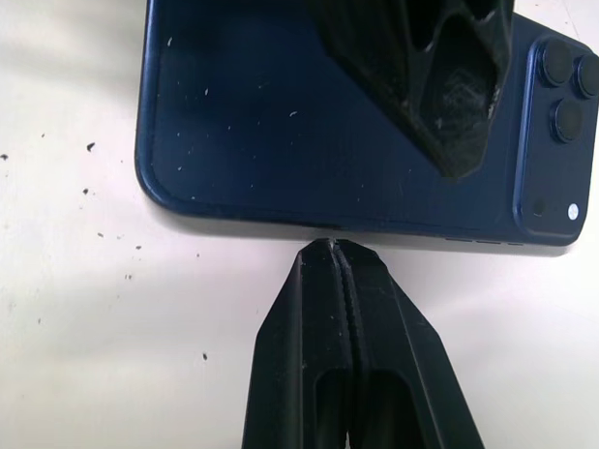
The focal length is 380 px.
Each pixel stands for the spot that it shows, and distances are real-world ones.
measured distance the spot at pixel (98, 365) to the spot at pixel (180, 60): 7.3 cm
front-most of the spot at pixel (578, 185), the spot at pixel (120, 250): the spot at pixel (120, 250)
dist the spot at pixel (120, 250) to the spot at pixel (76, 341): 2.2 cm
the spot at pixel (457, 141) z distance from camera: 6.8 cm
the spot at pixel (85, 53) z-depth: 9.4 cm
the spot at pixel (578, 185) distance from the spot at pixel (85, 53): 16.8 cm
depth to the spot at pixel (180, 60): 9.0 cm
